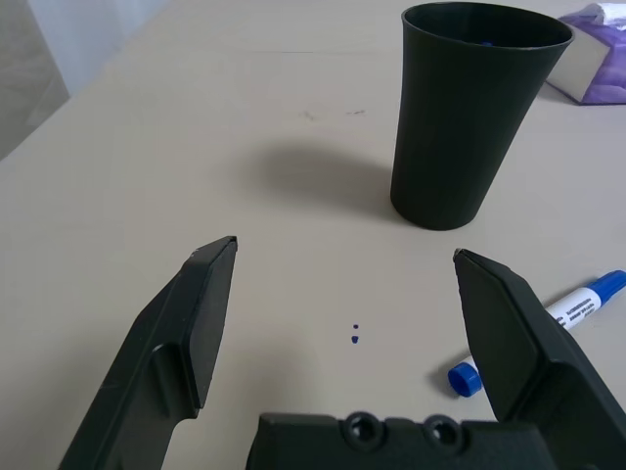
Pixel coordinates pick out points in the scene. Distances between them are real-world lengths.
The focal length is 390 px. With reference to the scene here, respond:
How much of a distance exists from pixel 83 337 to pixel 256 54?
44.7 cm

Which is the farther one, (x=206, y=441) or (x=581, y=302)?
(x=581, y=302)

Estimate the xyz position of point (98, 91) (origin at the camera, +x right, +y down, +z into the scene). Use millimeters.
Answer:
(-259, -178, 459)

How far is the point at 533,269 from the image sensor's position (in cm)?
24.7

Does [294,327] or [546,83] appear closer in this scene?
[294,327]

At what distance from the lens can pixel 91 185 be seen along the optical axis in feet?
1.077

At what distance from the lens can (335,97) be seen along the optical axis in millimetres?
429

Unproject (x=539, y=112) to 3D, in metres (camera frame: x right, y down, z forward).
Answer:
(0.234, -0.131, 0.393)

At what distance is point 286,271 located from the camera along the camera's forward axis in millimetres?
253

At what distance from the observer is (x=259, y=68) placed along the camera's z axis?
1.631ft

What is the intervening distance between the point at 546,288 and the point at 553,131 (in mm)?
206

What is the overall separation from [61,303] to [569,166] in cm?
40.1

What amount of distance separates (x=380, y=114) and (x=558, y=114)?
0.596 feet

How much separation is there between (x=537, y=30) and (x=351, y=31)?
0.444m

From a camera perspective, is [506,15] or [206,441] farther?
[506,15]

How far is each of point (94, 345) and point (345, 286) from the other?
15.1 cm

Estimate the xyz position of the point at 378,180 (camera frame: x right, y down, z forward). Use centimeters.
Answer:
(5.4, -4.8, 31.9)

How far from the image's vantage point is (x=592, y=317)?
22.1 cm

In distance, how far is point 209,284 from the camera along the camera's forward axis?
97 millimetres

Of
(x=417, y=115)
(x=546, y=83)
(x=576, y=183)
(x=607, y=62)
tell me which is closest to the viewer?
(x=417, y=115)

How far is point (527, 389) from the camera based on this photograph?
3.21 inches

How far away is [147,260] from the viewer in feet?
0.866

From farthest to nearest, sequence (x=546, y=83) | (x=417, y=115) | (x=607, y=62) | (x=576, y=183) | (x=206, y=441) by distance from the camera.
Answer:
1. (x=546, y=83)
2. (x=607, y=62)
3. (x=576, y=183)
4. (x=417, y=115)
5. (x=206, y=441)
